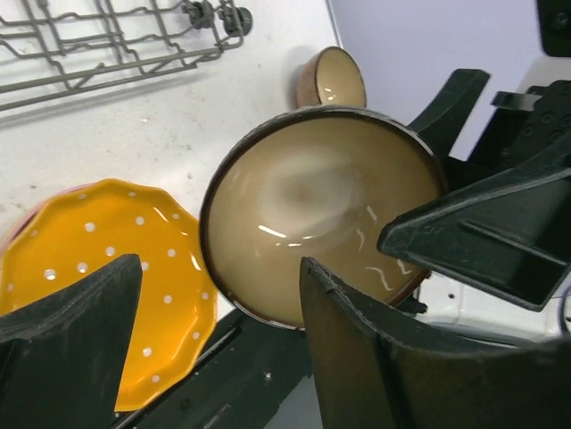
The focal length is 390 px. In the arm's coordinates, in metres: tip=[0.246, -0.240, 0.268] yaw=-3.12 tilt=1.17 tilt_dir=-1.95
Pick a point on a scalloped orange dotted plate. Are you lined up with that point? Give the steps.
Scalloped orange dotted plate: pixel (117, 218)
Where the gripper would land if it went straight down: (49, 264)
Error right in the image ≈ 0.053 m
Error up in the image ≈ 0.041 m
Image right, in the arm's axes = (cos(yaw), sin(yaw)) = (cos(-3.12), sin(-3.12)) = (-1.000, -0.022)
Image up, in the arm's axes = (-sin(yaw), cos(yaw)) = (0.022, -1.000)
Move = error right × image right + error up × image up = 0.053 × (-1.000, -0.022) + 0.041 × (0.022, -1.000) = (-0.052, -0.042) m
Target = tip + move = (0.246, -0.240) + (-0.052, -0.042) = (0.194, -0.282) m
Distance to move = √((-0.052)² + (-0.042)²) = 0.067 m
Lined up (within 0.02 m)? 0.067 ≥ 0.02, so no
